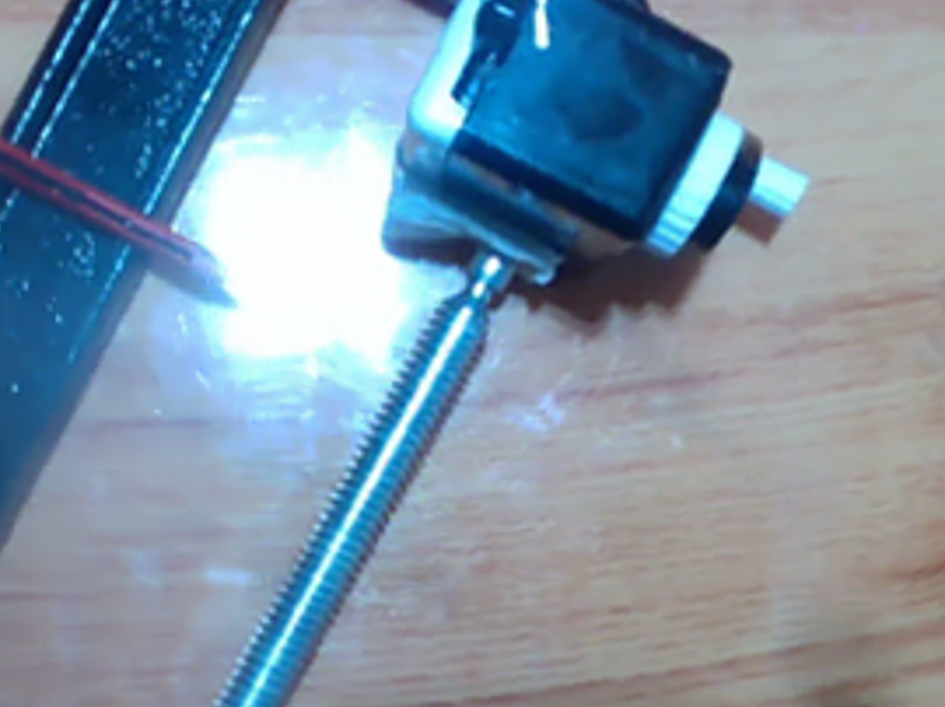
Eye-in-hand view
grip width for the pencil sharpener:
75 mm.
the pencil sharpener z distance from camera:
331 mm.
